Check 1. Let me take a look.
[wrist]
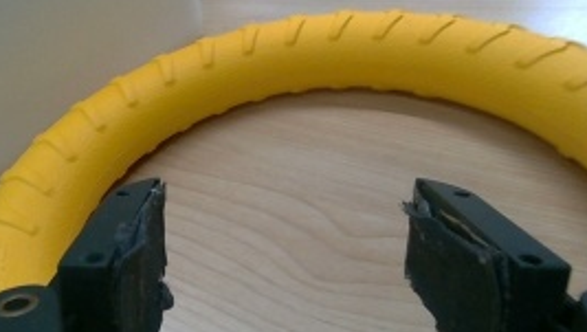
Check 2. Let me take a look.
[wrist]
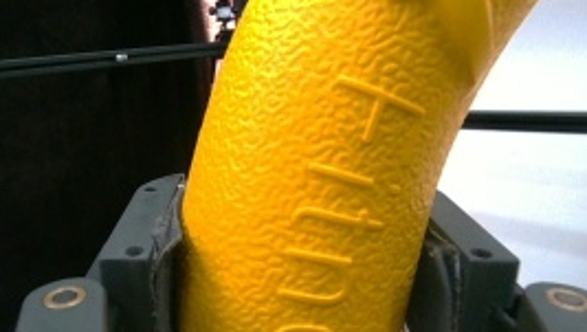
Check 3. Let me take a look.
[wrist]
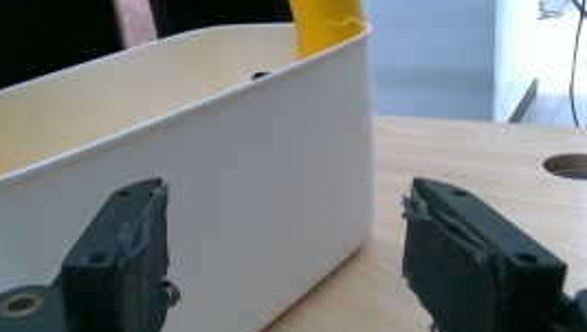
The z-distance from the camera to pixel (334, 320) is 280 mm.
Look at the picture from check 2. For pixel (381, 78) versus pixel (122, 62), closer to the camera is pixel (381, 78).
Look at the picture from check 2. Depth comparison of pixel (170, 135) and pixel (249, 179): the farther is pixel (170, 135).
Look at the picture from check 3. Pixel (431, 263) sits 92 mm from the camera.
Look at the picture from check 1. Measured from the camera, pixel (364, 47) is 254 mm away.
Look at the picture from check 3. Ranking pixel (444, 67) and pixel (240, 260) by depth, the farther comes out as pixel (444, 67).
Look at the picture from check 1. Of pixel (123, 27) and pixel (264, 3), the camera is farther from pixel (264, 3).
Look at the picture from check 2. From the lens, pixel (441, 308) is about 77 mm away.
